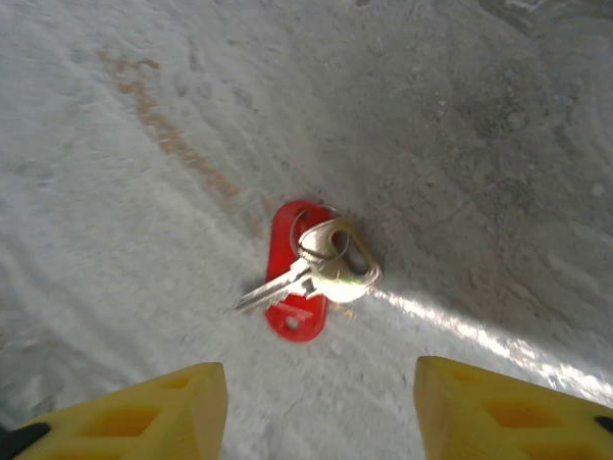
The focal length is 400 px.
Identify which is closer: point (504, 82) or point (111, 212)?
point (504, 82)

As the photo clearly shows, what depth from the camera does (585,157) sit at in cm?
8.9

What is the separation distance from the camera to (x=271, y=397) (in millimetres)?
148

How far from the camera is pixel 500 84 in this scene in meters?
0.09

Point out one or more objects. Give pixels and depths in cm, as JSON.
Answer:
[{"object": "grey marbled tabletop", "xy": [477, 105], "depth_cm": 9.5}, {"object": "keys", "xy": [312, 273], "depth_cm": 12.2}]

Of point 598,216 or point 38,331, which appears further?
point 38,331

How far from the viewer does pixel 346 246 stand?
118mm

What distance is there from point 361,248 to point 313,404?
0.205 ft

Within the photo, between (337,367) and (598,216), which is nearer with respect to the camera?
(598,216)

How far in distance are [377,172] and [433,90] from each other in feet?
0.08

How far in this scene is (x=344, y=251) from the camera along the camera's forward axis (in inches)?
4.63

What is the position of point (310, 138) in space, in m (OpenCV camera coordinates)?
(0.001, -0.027, 0.116)

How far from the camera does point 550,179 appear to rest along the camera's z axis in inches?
3.66

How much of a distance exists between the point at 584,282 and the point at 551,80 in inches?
1.93

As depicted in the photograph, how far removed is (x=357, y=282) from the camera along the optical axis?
0.12 m

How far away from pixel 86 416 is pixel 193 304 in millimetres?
85

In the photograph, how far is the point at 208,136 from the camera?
130mm

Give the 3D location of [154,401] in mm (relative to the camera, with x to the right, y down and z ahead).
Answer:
(-28, 31, 73)
